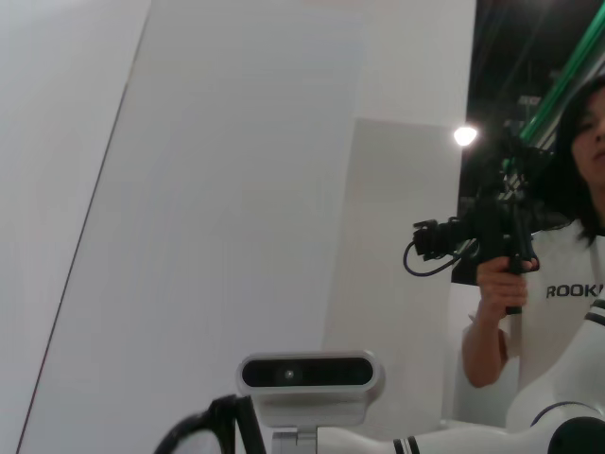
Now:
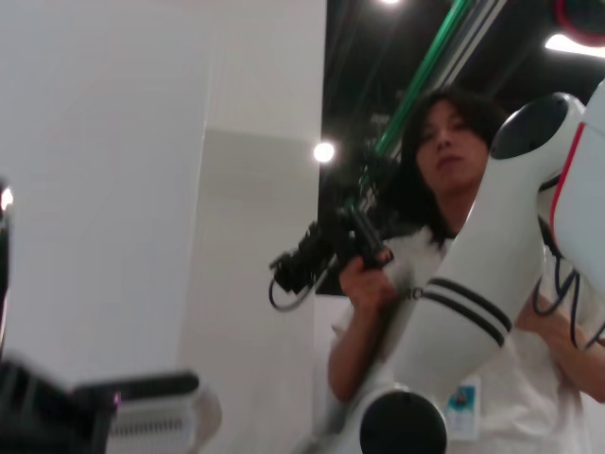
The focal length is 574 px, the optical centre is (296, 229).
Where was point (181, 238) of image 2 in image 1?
[330, 227]
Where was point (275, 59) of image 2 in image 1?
[420, 45]
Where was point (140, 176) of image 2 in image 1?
[295, 168]
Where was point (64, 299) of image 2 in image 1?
[230, 276]
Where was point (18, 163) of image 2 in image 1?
[194, 156]
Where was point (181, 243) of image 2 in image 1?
[331, 231]
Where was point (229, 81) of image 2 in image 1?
[372, 70]
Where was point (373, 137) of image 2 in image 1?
[521, 120]
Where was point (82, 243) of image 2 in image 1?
[245, 228]
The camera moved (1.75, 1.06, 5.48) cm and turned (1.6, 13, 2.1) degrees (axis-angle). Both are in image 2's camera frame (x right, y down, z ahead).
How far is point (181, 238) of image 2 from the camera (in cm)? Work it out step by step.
Match in image 1: (330, 227)
Lens distortion: small
Corrected for the turn = (330, 227) rotated by (-1.6, -13, -2.1) degrees = (199, 244)
Parallax in x = 199 - 181 = 18 px
Pixels from centre = 199 - 296 = -97 px
Depth = (focal length * move right - pixels from centre * move ahead) / parallax = (574 * 1.75 - (-97) * 5.48) / 18 = (1004.5 - (-531.56)) / 18 = 1536.06 / 18 = 85.3 cm
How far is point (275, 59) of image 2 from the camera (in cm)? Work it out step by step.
Match in image 1: (420, 45)
Lens distortion: small
Corrected for the turn = (420, 45) rotated by (-1.6, -13, -2.1) degrees = (281, 64)
Parallax in x = 281 - 275 = 6 px, too small to triangulate
Depth by eye ≈ 226.0 cm
